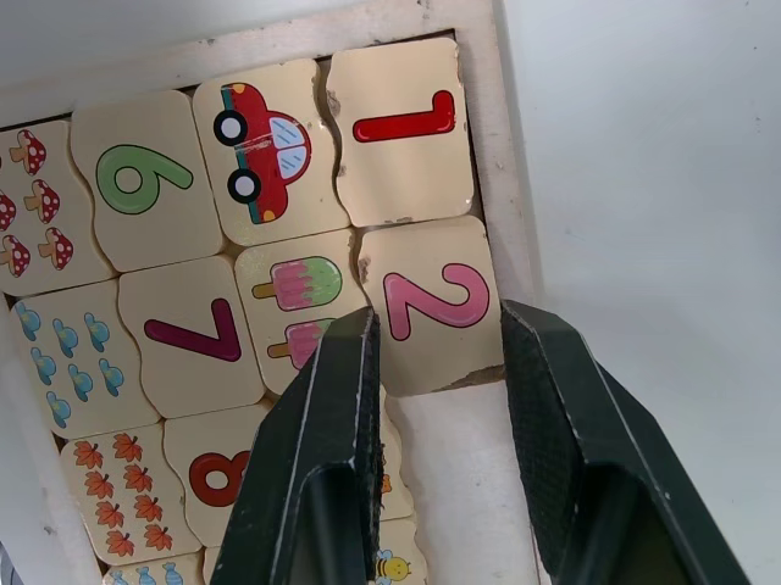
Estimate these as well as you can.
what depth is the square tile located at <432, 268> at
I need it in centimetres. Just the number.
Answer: 10.4
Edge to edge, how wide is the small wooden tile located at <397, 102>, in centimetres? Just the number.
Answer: 2.6
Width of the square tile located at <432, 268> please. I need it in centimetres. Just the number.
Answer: 2.6
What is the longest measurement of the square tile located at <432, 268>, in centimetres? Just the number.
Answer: 3.6
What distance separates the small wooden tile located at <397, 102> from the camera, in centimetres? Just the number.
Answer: 9.9
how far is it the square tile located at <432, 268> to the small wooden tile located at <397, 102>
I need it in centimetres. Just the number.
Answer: 3.5
